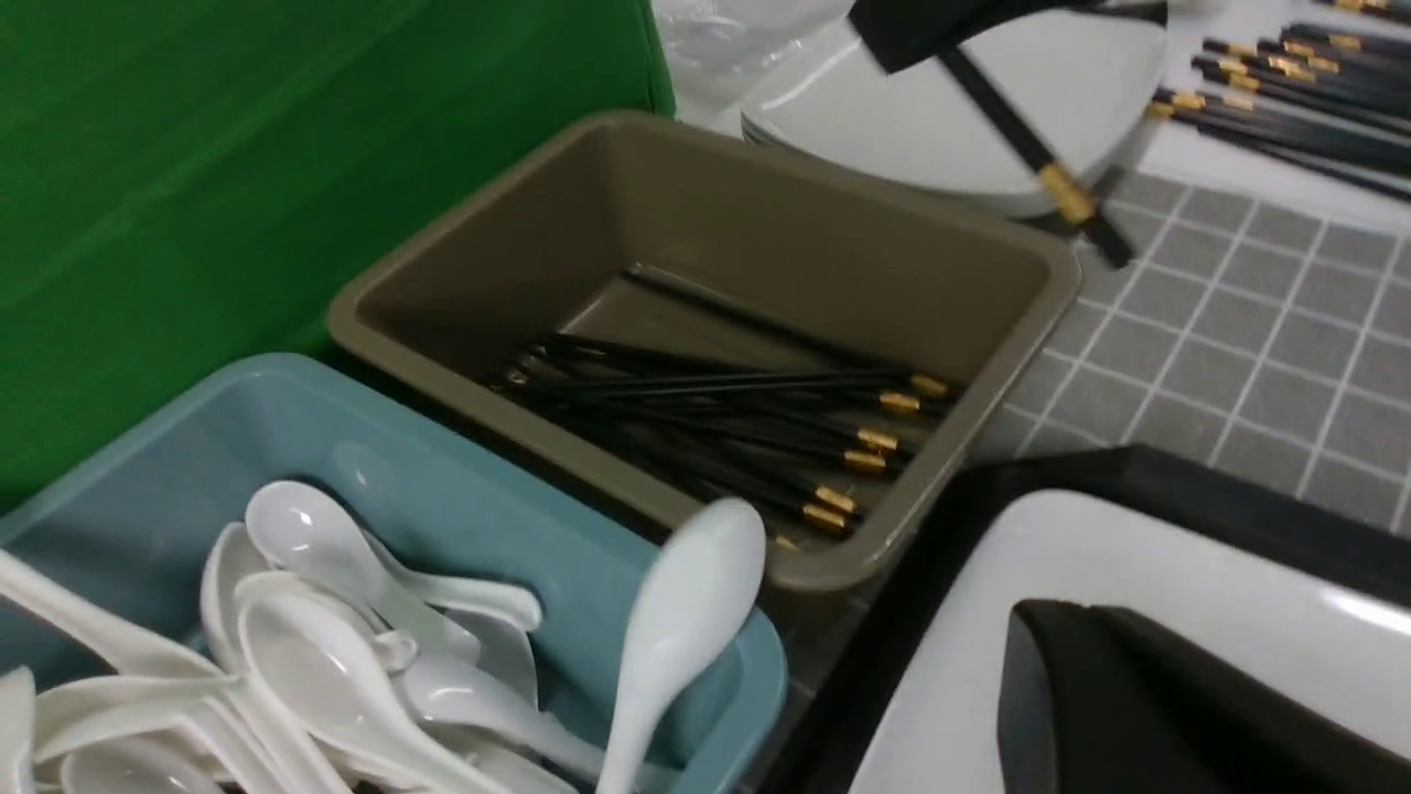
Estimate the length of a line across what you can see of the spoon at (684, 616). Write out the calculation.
Real size ≈ 9.9 cm
Edge pixels: (606, 753), (749, 505)
Size in the image = √((749 - 606)² + (753 - 505)²) = 286 px
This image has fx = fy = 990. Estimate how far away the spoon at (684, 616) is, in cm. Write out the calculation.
Depth = focal length · real size / size in the image = 990 · 9.9 / 286 = 34.3 cm
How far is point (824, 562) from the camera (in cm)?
35.1
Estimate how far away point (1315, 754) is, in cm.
8.8
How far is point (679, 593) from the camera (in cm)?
32.7
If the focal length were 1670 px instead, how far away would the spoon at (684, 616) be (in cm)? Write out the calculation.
Depth = focal length · real size / size in the image = 1670 · 9.9 / 286 = 57.8 cm
